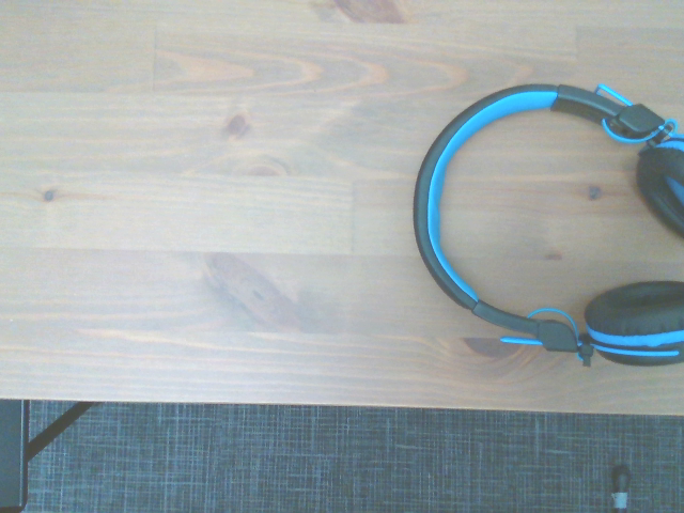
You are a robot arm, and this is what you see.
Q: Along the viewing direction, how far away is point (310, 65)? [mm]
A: It's about 389 millimeters away.
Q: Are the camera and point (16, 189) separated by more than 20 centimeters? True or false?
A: true
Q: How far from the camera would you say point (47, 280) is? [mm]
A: The camera is 385 millimeters from point (47, 280).
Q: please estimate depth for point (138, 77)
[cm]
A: That's 39.0 centimeters.
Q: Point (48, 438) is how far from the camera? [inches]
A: Somewhere near 38.3 inches.
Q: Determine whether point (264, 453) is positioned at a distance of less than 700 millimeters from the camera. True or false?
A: false
